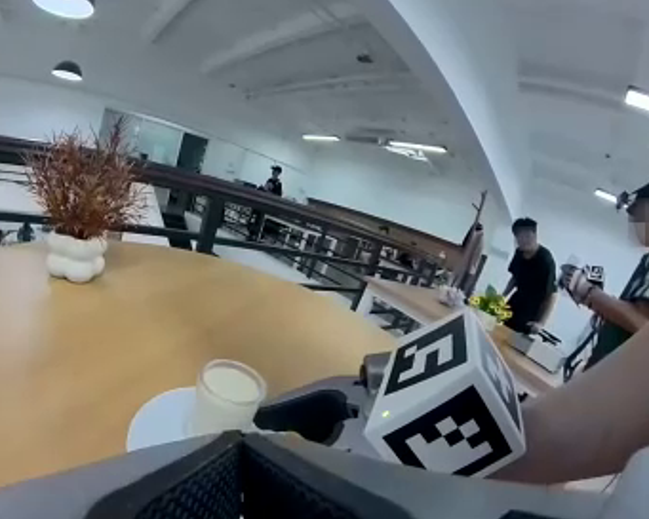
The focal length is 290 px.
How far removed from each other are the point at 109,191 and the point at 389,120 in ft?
20.794

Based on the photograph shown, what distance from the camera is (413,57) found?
70.25 inches

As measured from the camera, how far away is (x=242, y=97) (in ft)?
20.897

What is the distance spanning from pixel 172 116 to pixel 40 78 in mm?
2824

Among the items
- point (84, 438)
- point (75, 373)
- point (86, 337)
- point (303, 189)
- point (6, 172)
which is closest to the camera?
point (84, 438)

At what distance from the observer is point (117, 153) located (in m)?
0.345

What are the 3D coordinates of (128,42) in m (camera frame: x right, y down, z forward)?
(-3.510, -4.521, 4.167)

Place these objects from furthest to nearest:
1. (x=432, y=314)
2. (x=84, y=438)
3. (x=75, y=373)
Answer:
(x=432, y=314), (x=75, y=373), (x=84, y=438)

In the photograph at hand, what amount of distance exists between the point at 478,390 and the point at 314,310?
2.008 ft

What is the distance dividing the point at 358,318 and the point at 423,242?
6089 mm

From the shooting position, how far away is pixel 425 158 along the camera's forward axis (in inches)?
237.07

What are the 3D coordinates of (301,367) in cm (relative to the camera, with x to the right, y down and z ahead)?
(-3.0, 16.6, 42.2)

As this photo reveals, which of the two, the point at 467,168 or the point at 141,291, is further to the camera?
the point at 467,168

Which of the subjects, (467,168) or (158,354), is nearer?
(158,354)

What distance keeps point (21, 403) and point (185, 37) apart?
6.524m

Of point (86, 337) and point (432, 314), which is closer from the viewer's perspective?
point (86, 337)

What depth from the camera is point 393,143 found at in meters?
5.973

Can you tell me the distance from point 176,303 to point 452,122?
2.858m

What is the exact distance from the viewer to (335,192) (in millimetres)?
6971

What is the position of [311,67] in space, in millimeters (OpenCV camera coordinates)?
(-80, -3450, 4808)

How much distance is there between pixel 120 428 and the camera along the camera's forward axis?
0.588ft

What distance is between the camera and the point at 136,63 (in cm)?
448.3

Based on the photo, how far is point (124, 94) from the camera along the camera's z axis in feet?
14.882
